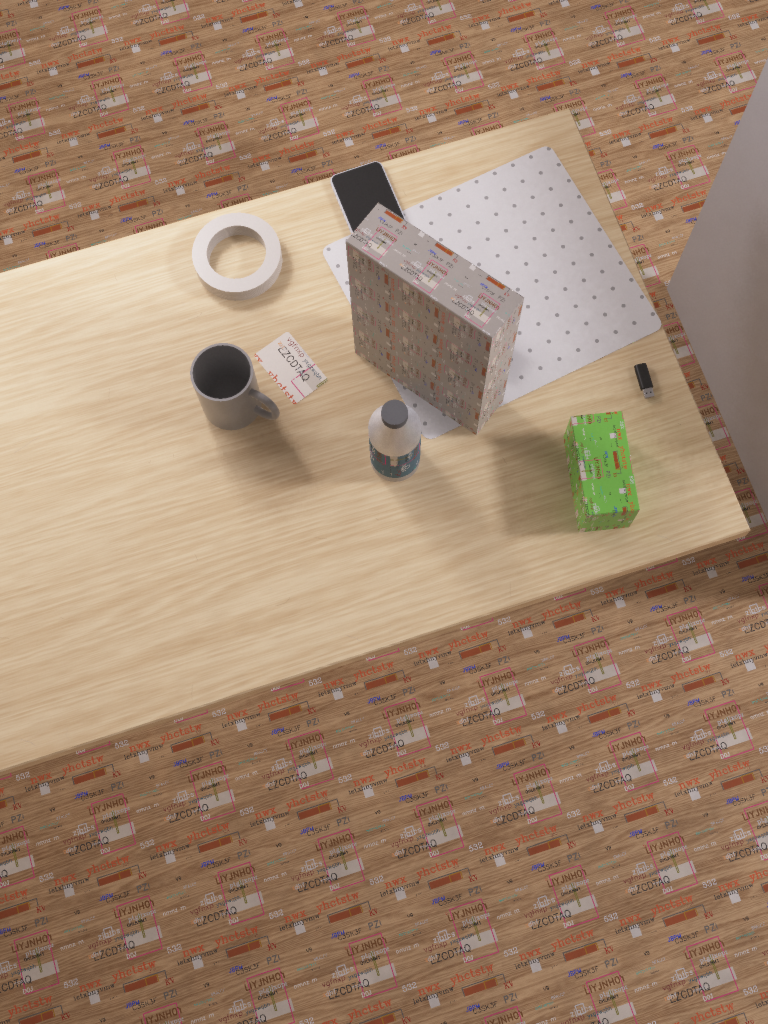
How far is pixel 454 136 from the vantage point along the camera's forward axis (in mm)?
2502

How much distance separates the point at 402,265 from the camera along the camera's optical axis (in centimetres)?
129.4

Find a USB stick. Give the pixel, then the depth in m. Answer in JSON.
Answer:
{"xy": [644, 380], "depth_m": 1.546}

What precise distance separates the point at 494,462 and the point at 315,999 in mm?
1021

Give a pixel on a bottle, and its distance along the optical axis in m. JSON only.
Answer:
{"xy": [394, 441], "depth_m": 1.410}

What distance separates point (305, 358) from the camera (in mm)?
1571

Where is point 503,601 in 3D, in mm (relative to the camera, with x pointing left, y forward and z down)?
(-141, 1477, 106)

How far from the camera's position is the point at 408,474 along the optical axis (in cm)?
151.0

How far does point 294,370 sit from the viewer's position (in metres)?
1.57

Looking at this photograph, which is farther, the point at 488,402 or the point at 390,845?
the point at 390,845

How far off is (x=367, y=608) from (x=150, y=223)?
127.0 centimetres

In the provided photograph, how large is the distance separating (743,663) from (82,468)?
123.4 centimetres

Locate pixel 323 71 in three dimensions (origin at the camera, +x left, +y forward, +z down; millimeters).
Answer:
(124, 2551, -901)

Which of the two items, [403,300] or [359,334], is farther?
[359,334]

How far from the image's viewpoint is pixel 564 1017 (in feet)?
6.62

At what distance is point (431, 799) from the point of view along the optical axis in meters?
2.12

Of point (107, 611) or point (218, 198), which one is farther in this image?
point (218, 198)

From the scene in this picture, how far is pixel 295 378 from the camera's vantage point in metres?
1.56

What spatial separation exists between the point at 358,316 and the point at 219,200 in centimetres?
111.9
